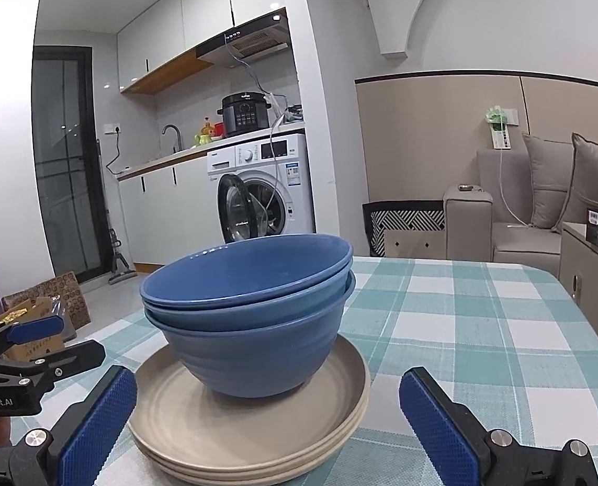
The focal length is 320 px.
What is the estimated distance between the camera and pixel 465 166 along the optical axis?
1.639 meters

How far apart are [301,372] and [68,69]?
9.924 ft

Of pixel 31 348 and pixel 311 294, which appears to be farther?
pixel 31 348

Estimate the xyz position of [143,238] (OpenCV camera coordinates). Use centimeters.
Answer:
(-127.3, -6.3, 243.1)

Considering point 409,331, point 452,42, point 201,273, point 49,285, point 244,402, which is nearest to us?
point 244,402

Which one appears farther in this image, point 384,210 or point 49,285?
point 384,210

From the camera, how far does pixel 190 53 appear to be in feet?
6.473

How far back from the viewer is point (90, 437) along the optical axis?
0.063 metres

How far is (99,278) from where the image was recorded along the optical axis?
2286 mm

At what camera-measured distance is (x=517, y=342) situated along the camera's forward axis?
0.288 meters

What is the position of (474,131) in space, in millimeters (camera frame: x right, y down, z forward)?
(1004, -657, 1560)

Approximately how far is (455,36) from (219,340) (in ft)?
6.949

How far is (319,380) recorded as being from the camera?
0.843 feet

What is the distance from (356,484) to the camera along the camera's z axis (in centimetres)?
15.9

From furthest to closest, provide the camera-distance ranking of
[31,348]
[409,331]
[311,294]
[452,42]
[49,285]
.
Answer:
[452,42], [49,285], [31,348], [409,331], [311,294]

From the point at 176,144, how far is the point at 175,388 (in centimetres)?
284.5

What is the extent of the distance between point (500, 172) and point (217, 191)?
154.7cm

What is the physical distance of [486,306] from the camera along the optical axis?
38.9 centimetres

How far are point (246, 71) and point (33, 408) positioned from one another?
8.329ft

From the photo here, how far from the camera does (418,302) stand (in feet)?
1.415

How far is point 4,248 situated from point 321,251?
5.952 feet

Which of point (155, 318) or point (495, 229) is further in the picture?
point (495, 229)

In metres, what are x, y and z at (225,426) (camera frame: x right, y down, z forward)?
(-0.053, 0.136, 0.206)
